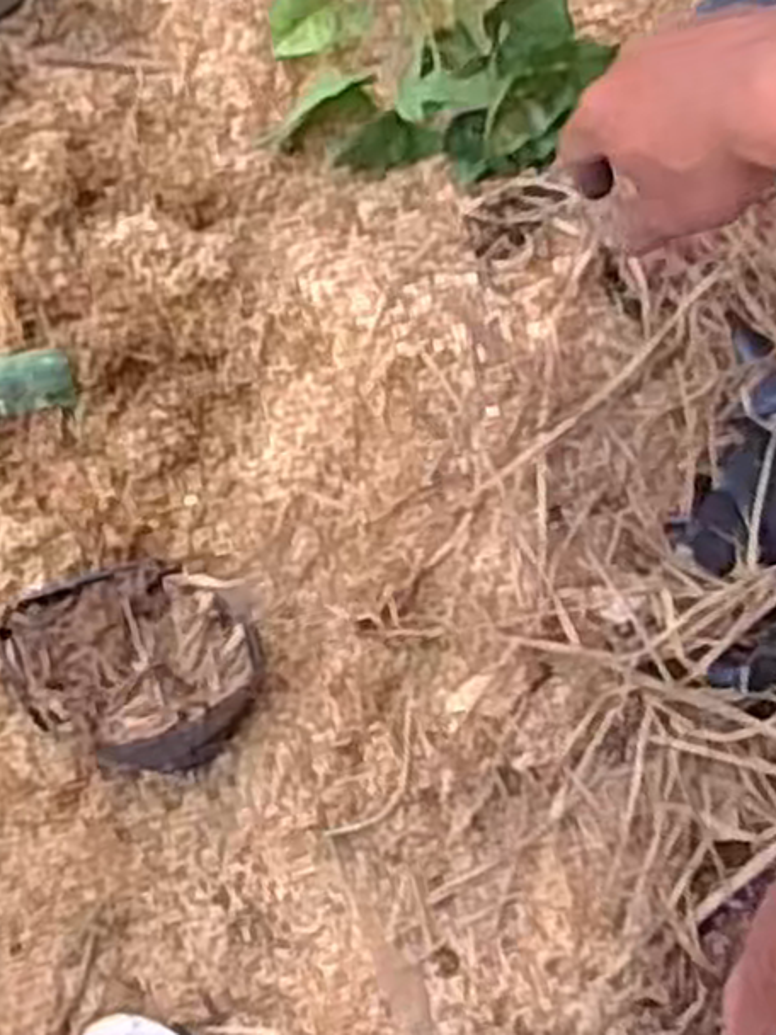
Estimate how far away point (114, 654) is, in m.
0.680
